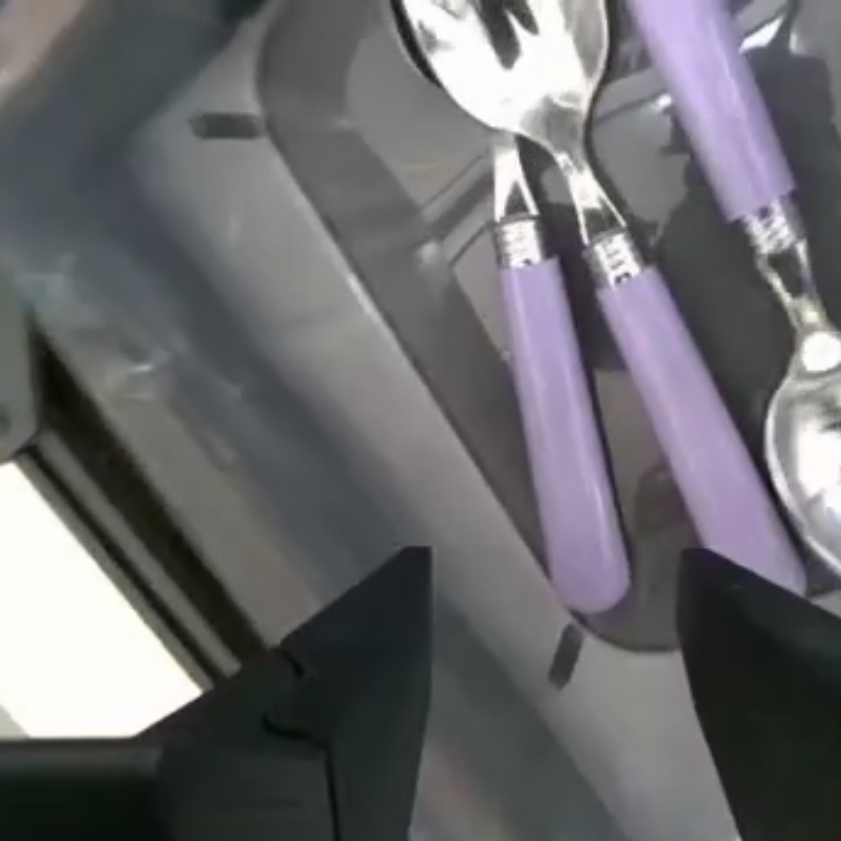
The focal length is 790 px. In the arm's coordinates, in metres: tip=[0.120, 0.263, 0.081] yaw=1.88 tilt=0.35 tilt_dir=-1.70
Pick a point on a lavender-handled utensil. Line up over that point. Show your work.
Lavender-handled utensil: at (515, 59)
Spot straight below the gripper: (642, 449)
Error right in the picture ≈ -0.029 m
Error up in the picture ≈ 0.089 m
Picture right, in the arm's axes = (cos(yaw), sin(yaw)) = (cos(1.88), sin(1.88)) = (-0.304, 0.953)
Picture up, in the arm's axes = (-sin(yaw), cos(yaw)) = (-0.953, -0.304)
Move = error right × picture right + error up × picture up = -0.029 × (-0.304, 0.953) + 0.089 × (-0.953, -0.304) = (-0.076, -0.055) m
Target = tip + move = (0.120, 0.263) + (-0.076, -0.055) = (0.044, 0.208) m
Length of the move = √((-0.076)² + (-0.055)²) = 0.094 m
Lined up before moving (within 0.02 m)? 0.094 ≥ 0.02, so no
